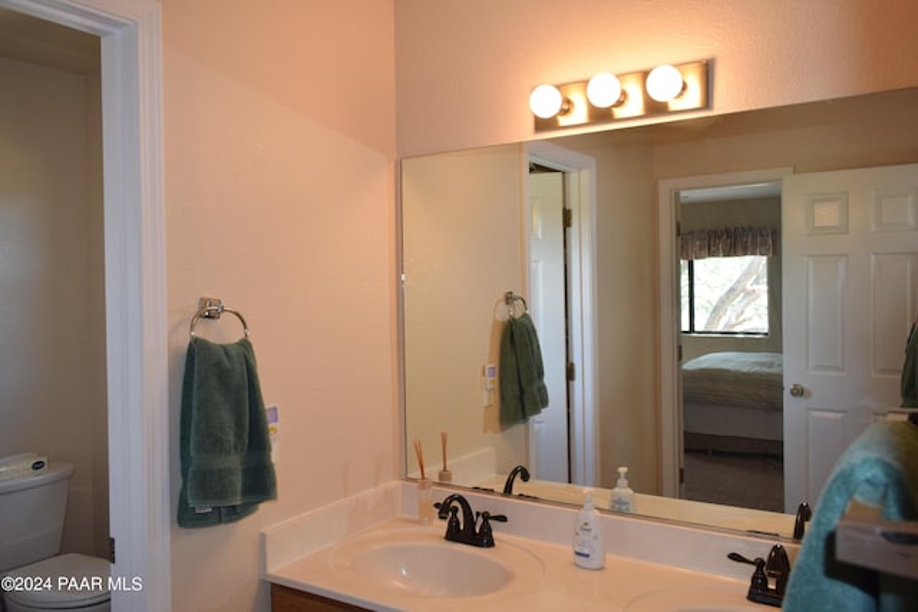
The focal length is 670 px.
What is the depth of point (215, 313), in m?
1.541
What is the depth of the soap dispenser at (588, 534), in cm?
168.4
